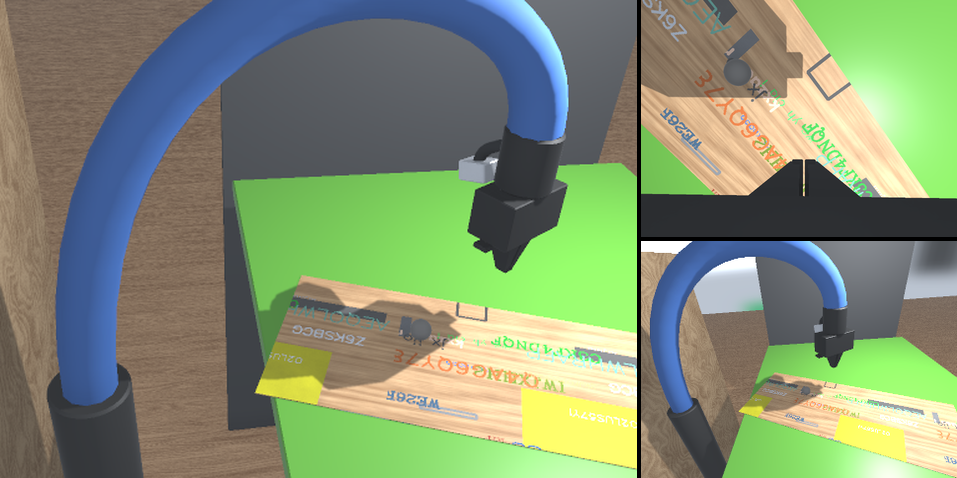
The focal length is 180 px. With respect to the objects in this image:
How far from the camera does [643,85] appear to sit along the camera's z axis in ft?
0.683

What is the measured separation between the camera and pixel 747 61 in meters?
0.194

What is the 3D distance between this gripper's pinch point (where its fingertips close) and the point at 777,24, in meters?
0.151

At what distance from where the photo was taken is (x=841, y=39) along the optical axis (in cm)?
18.4

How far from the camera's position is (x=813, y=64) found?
0.192 meters

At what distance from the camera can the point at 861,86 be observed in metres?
0.197

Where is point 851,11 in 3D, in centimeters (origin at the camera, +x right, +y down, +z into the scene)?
(5.2, -10.6, 17.6)

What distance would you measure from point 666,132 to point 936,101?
32.3 centimetres

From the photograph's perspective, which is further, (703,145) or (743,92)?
(703,145)

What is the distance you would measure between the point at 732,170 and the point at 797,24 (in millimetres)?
193

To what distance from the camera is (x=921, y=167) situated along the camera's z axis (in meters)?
0.222

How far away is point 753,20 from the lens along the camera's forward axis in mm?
182

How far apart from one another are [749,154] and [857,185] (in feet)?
0.482

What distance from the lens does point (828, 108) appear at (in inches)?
8.06

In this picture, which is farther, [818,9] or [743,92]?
[743,92]

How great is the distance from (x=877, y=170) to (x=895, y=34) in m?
0.157

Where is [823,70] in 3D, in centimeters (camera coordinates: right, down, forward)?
(2.6, -5.2, 19.3)

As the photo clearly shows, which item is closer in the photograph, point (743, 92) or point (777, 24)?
point (777, 24)

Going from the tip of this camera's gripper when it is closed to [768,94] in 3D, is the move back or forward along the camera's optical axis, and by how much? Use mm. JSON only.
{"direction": "forward", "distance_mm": 99}

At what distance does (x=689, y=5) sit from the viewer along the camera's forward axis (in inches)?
7.13

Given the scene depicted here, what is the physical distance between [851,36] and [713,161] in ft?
0.735

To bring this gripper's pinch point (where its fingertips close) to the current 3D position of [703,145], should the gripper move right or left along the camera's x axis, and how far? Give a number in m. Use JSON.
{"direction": "left", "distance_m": 0.126}

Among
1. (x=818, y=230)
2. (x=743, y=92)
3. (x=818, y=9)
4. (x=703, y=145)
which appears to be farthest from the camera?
(x=703, y=145)

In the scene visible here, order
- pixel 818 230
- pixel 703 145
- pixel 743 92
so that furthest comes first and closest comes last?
pixel 703 145 → pixel 743 92 → pixel 818 230

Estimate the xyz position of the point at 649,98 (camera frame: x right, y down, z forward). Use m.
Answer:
(-0.178, -0.024, 0.212)

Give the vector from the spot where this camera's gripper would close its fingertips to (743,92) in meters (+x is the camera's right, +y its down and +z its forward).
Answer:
(-0.067, -0.060, 0.100)

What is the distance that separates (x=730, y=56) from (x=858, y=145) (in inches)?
7.05
